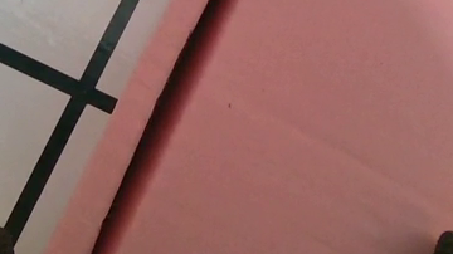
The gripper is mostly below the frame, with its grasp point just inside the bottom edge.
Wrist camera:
Measured sideways from the fingers, the position of the pink paper box at pixel 385,82 is 3 centimetres right.
